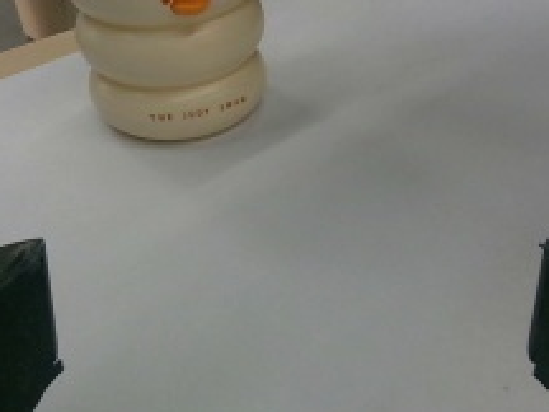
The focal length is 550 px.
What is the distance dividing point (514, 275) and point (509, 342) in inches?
1.39

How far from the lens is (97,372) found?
0.655 ft

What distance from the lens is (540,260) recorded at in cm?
24.0

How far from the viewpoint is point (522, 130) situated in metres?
0.314

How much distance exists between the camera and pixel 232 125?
32.3 centimetres

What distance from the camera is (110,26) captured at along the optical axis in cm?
27.0

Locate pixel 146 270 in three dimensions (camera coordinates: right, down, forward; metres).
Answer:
(-0.056, 0.028, 0.238)

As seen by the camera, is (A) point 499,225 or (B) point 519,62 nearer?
(A) point 499,225

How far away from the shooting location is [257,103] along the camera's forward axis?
0.343 m

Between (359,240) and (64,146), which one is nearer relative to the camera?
(359,240)

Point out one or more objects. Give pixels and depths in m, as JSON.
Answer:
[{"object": "holder", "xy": [163, 34], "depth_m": 0.266}]

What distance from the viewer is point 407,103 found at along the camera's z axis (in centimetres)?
33.9

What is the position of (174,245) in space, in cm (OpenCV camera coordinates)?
(-4.6, 1.8, 25.0)

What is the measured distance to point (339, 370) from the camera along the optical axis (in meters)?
0.200

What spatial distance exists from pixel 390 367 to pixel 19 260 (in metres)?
0.151

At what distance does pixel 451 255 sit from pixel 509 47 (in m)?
0.219

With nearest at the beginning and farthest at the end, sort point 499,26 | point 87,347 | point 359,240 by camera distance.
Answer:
1. point 87,347
2. point 359,240
3. point 499,26

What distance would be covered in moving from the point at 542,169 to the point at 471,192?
0.144 feet
